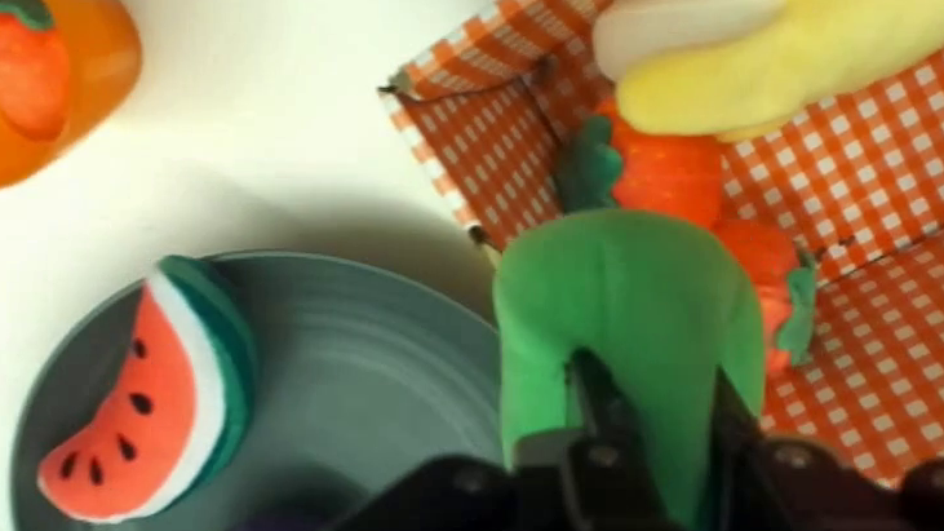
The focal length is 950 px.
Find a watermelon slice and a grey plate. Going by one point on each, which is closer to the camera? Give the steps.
Watermelon slice: at (159, 438), depth: about 34.6 cm
Grey plate: at (377, 397), depth: about 38.8 cm
Compare the depths: 34.6 < 38.8
Closer to the camera: watermelon slice
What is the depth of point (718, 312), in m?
0.151
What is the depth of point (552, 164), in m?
0.328
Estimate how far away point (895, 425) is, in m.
0.286
